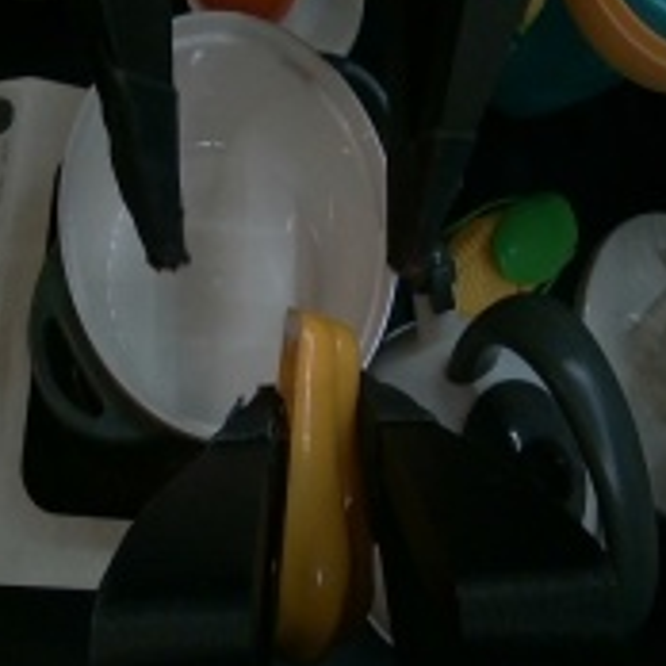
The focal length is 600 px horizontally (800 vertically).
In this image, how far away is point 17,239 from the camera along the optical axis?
0.237 metres

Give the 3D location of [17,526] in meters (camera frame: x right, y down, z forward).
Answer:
(-0.120, 0.055, 0.219)

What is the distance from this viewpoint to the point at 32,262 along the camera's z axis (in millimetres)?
235

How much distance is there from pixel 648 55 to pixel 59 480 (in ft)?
0.849

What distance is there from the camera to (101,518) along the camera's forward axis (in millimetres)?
231

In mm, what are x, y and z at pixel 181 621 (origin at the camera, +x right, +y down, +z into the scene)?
(-18, 26, 70)

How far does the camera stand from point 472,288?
10.90 inches

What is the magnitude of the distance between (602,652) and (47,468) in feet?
0.695

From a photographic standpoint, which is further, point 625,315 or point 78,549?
point 625,315

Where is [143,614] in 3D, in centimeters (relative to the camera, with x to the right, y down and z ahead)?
(-2.3, 2.5, 7.0)

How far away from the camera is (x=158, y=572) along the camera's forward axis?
7.5 cm

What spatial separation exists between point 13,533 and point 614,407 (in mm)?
218

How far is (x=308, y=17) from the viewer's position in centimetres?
30.3

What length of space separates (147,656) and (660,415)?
319mm

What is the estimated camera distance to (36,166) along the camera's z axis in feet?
0.801

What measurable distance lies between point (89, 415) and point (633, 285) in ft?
0.934

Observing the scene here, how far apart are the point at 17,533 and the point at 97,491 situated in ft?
0.103

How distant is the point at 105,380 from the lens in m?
0.190

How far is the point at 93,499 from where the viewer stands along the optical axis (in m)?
0.231
